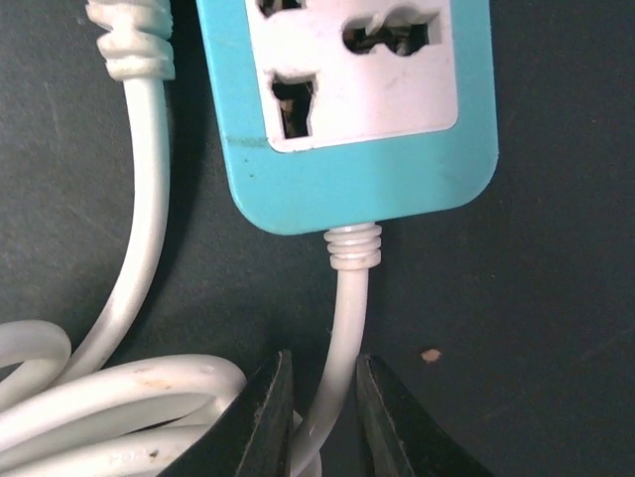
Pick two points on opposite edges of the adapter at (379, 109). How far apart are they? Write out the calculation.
True size ~ 4.9 cm
Opposite edges: (217, 119), (494, 102)
Size in the image = sqrt((494 - 217)**2 + (119 - 102)**2) = 278 px
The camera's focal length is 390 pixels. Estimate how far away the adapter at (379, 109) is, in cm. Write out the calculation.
Distance from the camera = focal length * true size / size in the image = 390 * 4.9 / 278 = 6.9 cm
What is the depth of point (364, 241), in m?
0.08
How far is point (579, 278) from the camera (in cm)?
11.2
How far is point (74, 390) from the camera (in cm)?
7.5
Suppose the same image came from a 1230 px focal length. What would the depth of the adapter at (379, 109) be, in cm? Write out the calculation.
Distance from the camera = focal length * true size / size in the image = 1230 * 4.9 / 278 = 21.7 cm
